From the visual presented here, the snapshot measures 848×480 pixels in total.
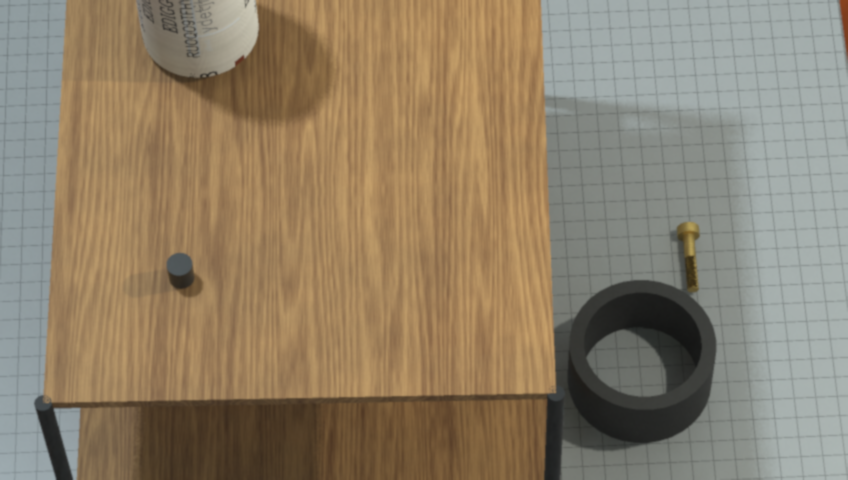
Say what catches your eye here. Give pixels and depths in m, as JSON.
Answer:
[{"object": "bolt", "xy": [688, 239], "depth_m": 2.001}, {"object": "cap", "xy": [180, 270], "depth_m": 1.649}]

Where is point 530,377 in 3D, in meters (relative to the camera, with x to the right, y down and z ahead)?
(0.058, 0.075, 1.629)

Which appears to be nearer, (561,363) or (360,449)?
(360,449)

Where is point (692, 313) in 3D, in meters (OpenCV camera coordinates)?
(0.174, 0.048, 1.931)

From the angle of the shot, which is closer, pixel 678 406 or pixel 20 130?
pixel 678 406

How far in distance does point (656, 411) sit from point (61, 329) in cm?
43.4

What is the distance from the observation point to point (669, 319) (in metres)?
1.959

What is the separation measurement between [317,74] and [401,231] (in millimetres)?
117

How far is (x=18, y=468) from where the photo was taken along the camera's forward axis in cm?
193.7

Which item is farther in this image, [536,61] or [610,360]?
[610,360]

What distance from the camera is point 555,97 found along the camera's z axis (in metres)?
2.073

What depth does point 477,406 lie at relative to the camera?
1.783 meters

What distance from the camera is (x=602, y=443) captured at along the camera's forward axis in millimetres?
1939

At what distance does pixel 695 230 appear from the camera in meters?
2.002

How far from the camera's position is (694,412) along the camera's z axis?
1.931 m

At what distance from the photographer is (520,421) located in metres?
1.778

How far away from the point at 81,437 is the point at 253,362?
186mm

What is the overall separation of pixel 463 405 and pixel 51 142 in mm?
429
